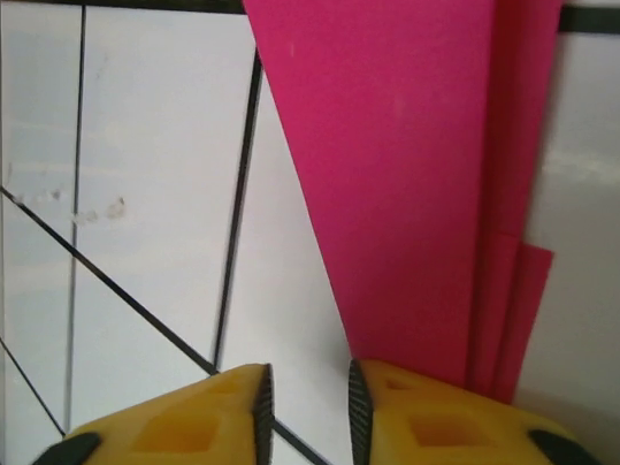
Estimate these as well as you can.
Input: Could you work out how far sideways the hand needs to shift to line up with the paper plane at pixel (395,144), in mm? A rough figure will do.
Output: 15 mm to the right
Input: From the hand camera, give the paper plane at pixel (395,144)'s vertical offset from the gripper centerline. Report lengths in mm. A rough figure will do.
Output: 48 mm up
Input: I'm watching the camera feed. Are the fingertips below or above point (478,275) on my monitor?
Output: below
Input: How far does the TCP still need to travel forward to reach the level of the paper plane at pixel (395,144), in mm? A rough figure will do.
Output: 11 mm
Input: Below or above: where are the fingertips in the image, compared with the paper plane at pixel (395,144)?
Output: below
